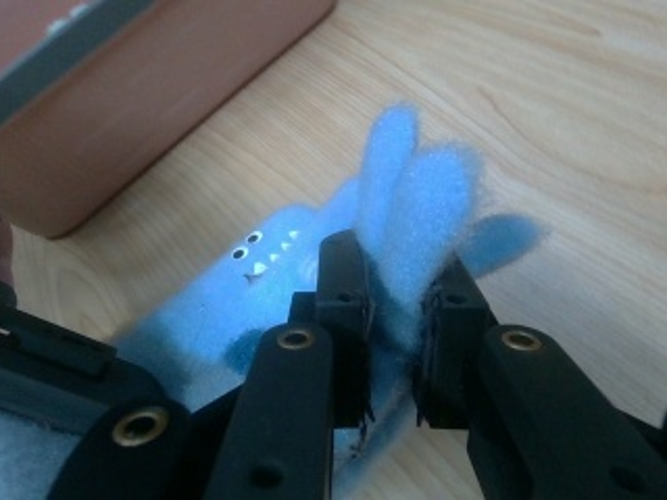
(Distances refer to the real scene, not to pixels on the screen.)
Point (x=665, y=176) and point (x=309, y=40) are 20.9 centimetres apart.
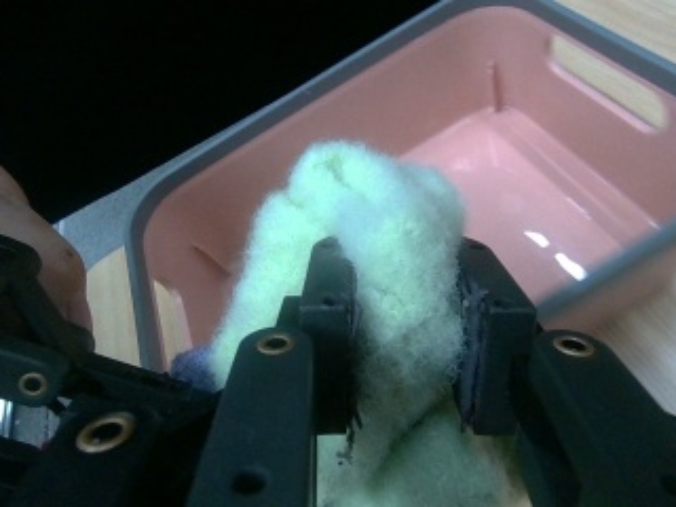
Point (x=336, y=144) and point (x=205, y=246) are 24.3 centimetres apart.
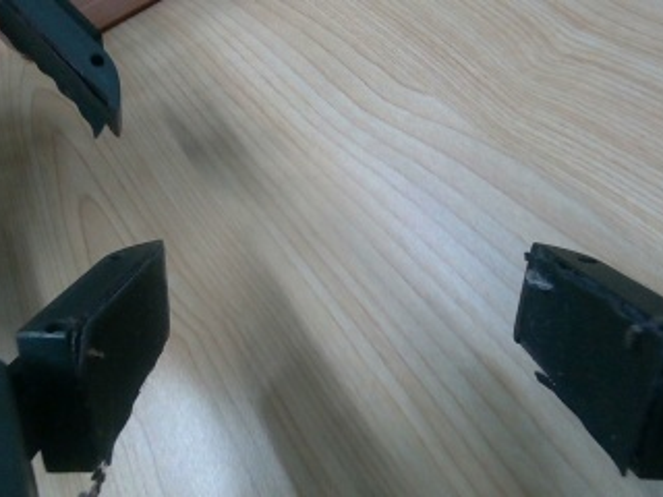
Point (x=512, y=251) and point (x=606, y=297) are 6.3 centimetres apart.
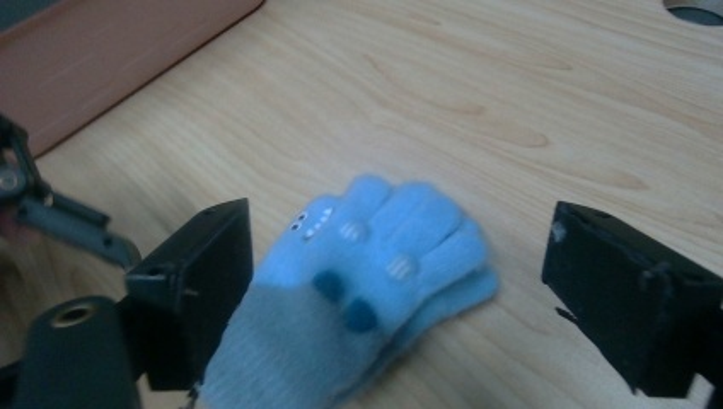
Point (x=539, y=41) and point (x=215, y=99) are 22.9 centimetres apart.
